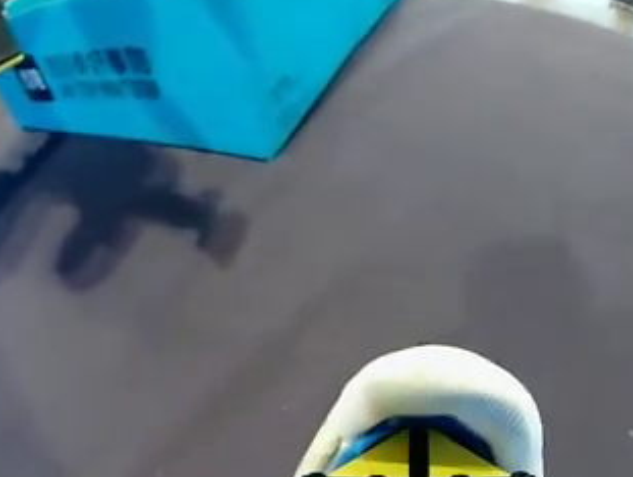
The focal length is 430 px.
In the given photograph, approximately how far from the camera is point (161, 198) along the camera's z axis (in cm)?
28.9

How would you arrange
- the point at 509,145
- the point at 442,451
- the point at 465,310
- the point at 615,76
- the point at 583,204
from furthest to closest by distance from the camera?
the point at 615,76 > the point at 509,145 > the point at 583,204 > the point at 465,310 > the point at 442,451

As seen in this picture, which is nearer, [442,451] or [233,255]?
[442,451]

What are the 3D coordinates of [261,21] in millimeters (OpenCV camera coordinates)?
(-36, -119, 217)

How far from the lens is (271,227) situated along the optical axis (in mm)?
257

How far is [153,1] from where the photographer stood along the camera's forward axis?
0.209 m

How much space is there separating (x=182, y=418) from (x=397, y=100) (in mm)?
257

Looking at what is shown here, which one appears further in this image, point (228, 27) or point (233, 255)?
point (233, 255)

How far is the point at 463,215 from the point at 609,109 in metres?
0.183

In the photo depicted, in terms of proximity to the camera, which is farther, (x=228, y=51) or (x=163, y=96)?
(x=163, y=96)

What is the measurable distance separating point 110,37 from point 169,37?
57mm

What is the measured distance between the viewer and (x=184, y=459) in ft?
0.613

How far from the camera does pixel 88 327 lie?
0.241m

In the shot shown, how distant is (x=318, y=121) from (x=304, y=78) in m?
0.034

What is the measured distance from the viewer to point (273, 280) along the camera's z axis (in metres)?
0.235

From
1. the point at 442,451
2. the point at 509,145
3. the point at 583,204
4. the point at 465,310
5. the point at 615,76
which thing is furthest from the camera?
the point at 615,76

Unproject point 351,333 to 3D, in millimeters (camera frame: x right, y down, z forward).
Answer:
(17, 47, 210)

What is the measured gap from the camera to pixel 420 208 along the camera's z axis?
0.247 metres

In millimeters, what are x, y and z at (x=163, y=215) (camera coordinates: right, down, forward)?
(-105, -17, 279)

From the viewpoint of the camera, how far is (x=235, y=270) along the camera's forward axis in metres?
0.244

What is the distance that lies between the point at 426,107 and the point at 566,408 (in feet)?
0.746

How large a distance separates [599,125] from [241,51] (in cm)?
26.3

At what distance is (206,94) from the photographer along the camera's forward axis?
0.258m
